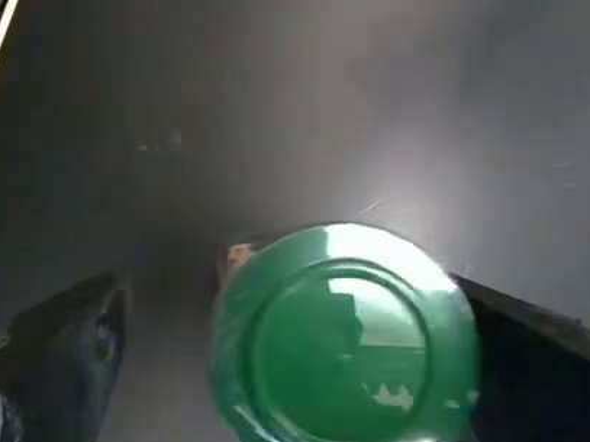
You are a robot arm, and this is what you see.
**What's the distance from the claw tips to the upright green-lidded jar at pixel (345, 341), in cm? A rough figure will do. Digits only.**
4

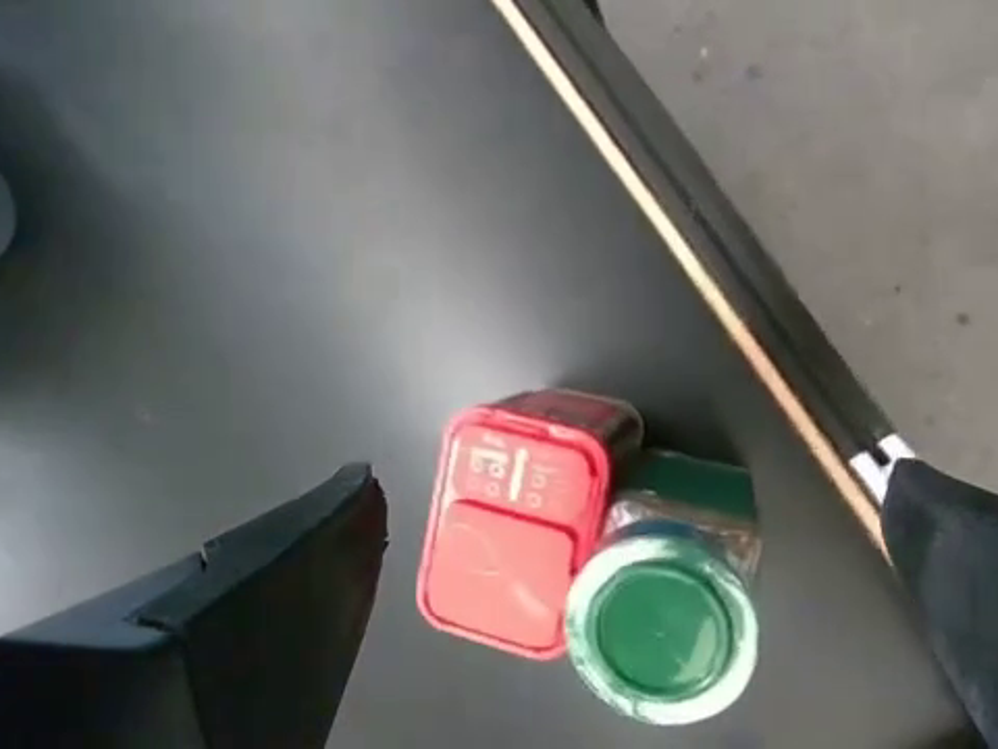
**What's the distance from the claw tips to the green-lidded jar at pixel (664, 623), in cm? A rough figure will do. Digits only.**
5

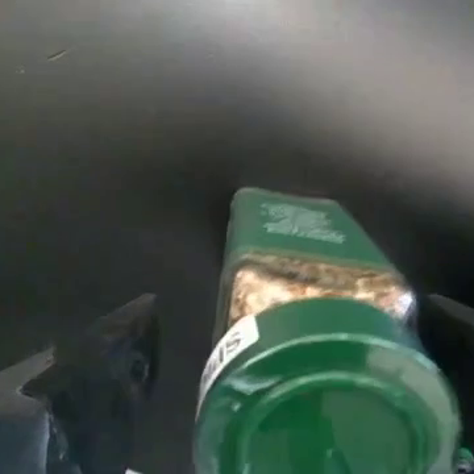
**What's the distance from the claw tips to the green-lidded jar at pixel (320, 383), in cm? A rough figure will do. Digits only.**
4

